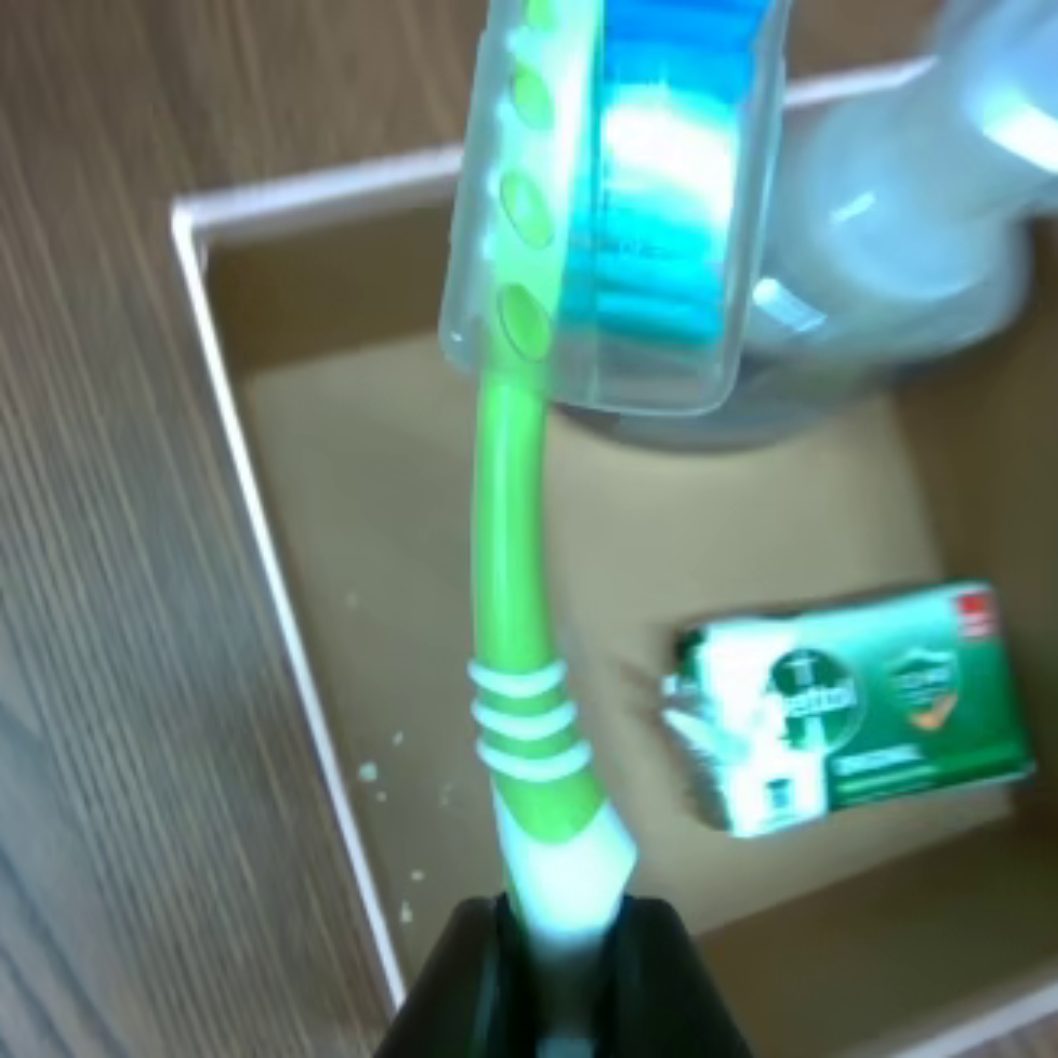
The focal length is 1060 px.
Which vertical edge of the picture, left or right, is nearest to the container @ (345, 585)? left
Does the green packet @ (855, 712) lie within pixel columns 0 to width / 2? no
